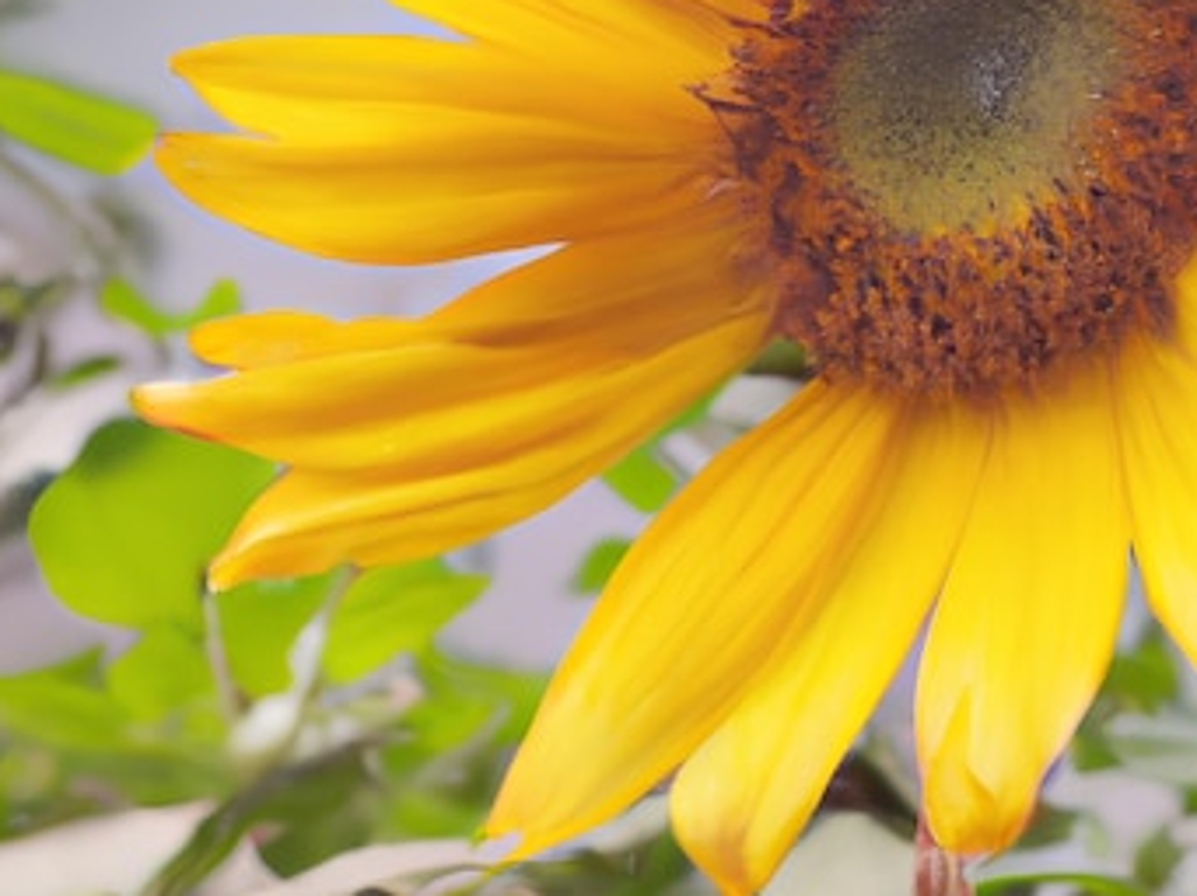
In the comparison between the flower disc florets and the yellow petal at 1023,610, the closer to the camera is the yellow petal.
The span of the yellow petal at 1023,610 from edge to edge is 0.012 meters.
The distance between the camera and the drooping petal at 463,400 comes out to 0.231 meters.
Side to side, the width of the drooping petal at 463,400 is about 0.016 meters.
